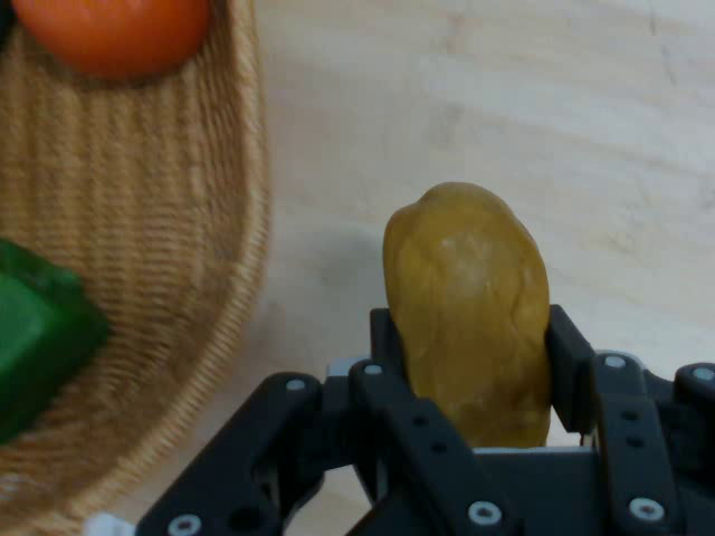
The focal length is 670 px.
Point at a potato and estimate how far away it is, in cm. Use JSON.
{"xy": [469, 314], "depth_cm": 17.3}
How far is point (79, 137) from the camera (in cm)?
34.2
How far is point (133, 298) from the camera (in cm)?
31.8
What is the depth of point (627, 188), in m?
0.31
